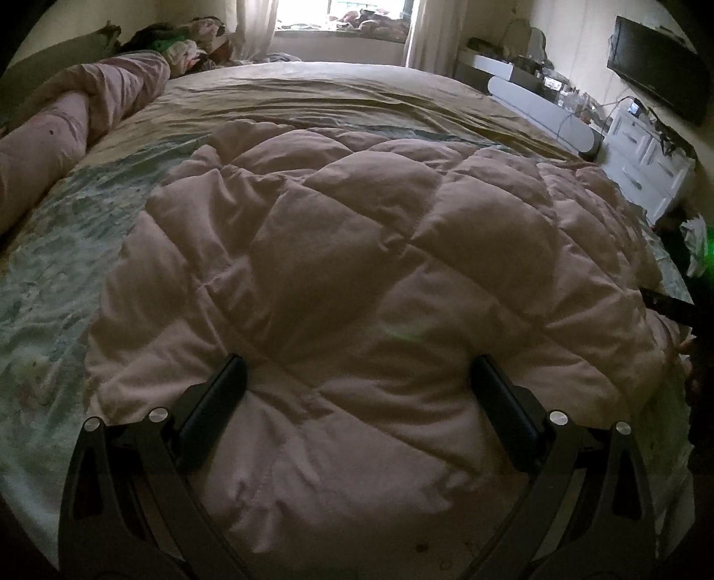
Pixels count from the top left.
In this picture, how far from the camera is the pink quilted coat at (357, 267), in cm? 10.3 cm
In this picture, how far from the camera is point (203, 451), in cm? 6.1 cm
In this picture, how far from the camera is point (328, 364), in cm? 9.4 cm
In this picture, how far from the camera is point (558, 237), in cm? 12.1 cm
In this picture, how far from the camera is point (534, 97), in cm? 123.1 cm
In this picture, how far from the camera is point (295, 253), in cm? 10.6 cm
